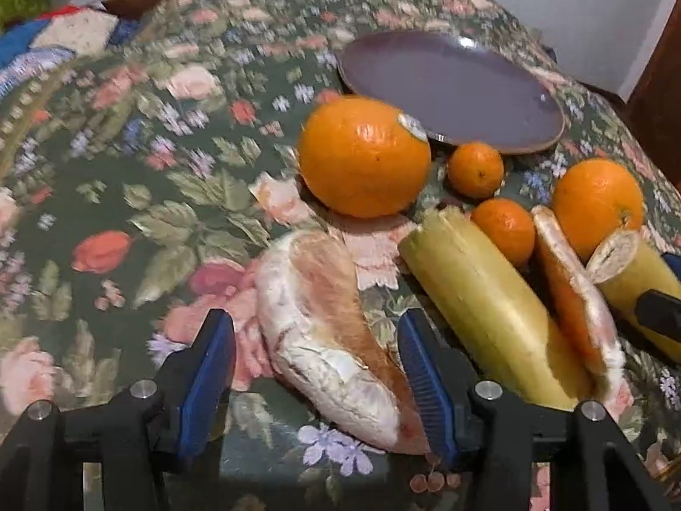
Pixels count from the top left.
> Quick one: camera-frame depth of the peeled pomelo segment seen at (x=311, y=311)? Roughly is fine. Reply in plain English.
Looking through the camera, the peeled pomelo segment seen at (x=311, y=311) is about 11 cm away.
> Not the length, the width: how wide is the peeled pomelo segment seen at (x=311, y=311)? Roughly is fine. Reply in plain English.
The breadth of the peeled pomelo segment seen at (x=311, y=311) is about 3 cm.
